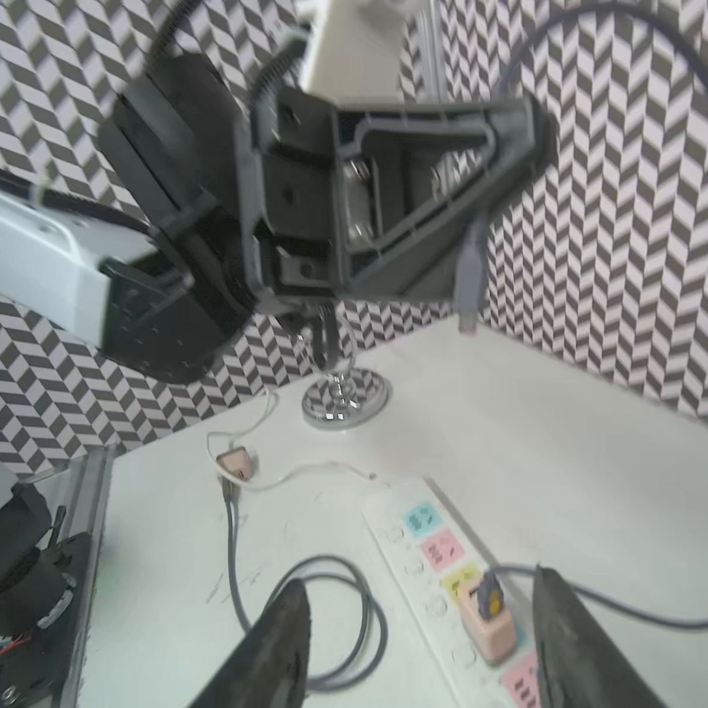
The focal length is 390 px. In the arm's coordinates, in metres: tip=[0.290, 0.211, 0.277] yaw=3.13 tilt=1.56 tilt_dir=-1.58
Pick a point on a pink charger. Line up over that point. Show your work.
Pink charger: pixel (488, 631)
Going straight down, the gripper lands: below the image
Gap right in the image ≈ 0.046 m
Gap up in the image ≈ 0.118 m
Image right, in the arm's axes = (cos(yaw), sin(yaw)) = (cos(3.13), sin(3.13)) = (-1.000, 0.012)
Image up, in the arm's axes = (-sin(yaw), cos(yaw)) = (-0.012, -1.000)
Move = gap right · image right + gap up · image up = 0.046 · (-1.000, 0.012) + 0.118 · (-0.012, -1.000) = (-0.047, -0.117) m
Goal = tip + move = (0.290, 0.211) + (-0.047, -0.117) = (0.243, 0.094) m
Length of the move = √((-0.047)² + (-0.117)²) = 0.126 m
Lined up before the move (within 0.02 m)? 0.126 ≥ 0.02, so no
